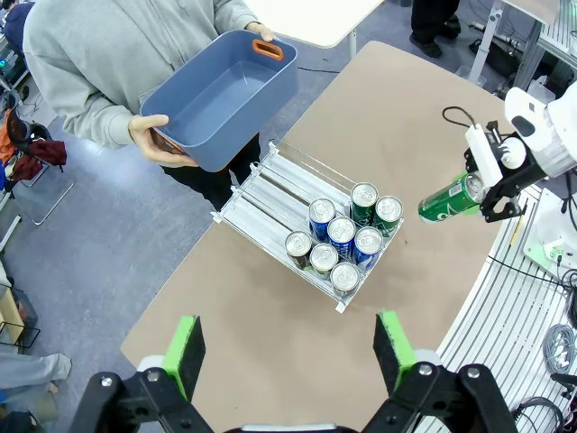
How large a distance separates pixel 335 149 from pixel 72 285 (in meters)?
1.930

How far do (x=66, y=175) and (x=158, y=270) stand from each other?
127.9cm

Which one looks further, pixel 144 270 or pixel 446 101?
pixel 144 270

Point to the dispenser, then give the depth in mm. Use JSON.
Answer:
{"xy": [270, 185], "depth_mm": 793}

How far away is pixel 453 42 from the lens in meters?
2.082

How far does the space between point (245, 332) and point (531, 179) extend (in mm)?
615

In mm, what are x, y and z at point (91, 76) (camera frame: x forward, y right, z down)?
(520, -396, -285)

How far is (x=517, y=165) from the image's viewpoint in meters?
0.333

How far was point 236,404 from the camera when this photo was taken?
2.046 feet

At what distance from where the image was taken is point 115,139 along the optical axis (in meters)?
0.565

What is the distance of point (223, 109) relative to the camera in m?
0.655

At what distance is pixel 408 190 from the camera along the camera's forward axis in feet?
2.426

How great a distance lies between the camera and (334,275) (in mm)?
572

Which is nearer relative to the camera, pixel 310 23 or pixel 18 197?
pixel 310 23

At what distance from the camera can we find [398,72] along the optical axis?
0.876 metres

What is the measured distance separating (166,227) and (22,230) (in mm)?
1501

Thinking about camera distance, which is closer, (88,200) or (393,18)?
(88,200)

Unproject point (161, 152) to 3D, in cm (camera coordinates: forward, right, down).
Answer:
(55.9, -23.6, -12.4)
